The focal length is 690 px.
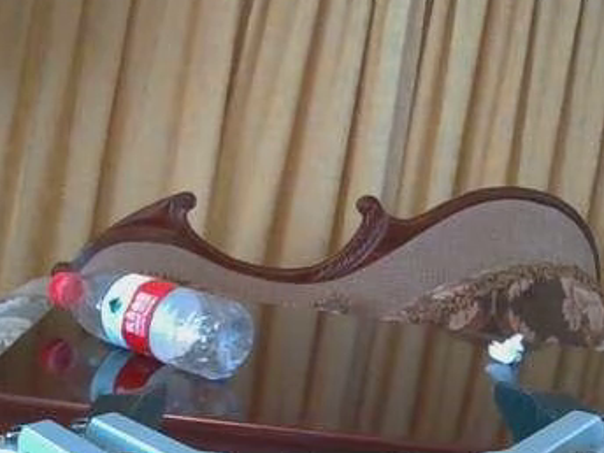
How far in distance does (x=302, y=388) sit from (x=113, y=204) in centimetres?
210.6

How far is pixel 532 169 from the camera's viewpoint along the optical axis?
2.820 metres

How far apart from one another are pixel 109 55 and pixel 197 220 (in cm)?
67.4

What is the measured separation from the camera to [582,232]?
7.353 feet

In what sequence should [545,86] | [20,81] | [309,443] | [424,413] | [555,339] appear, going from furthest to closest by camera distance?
[545,86] → [20,81] → [555,339] → [424,413] → [309,443]

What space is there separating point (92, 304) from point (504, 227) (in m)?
1.781

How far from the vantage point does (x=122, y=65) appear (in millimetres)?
2508

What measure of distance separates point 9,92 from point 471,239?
1676 mm

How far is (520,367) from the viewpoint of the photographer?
77.9 cm

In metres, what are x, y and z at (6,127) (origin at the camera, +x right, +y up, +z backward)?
(-1.057, 0.354, -2.458)

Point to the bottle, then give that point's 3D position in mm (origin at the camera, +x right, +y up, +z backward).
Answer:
[157, 322], at (-116, -76, -549)

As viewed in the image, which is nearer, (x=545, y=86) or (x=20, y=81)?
(x=20, y=81)

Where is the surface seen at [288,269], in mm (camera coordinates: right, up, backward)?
(-41, -133, -2133)

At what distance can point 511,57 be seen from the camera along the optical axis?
9.086 feet

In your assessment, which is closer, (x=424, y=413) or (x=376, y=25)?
(x=424, y=413)

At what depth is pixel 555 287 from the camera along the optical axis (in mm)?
1960

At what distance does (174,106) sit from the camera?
2559 mm

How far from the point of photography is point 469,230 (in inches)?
85.13
